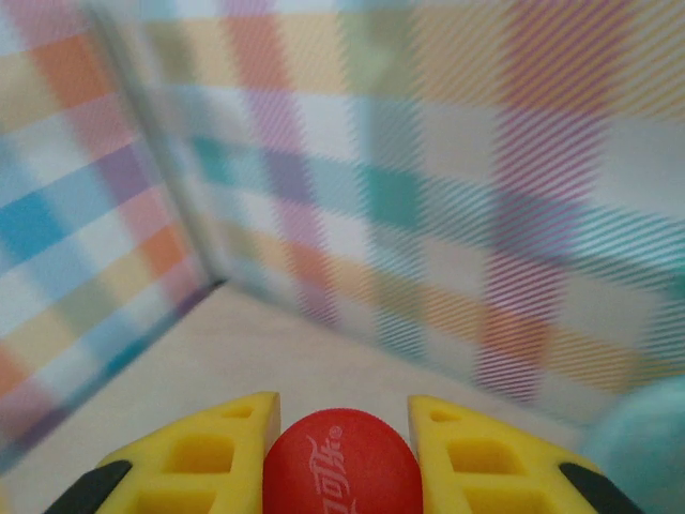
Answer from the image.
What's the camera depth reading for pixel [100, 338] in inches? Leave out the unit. 31.0
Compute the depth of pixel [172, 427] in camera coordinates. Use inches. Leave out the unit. 2.9
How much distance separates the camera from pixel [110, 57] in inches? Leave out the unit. 26.4
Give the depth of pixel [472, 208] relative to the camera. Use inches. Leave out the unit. 19.0
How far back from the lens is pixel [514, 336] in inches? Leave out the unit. 22.2
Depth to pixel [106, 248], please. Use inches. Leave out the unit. 29.6
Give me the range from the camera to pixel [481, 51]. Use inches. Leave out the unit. 14.9
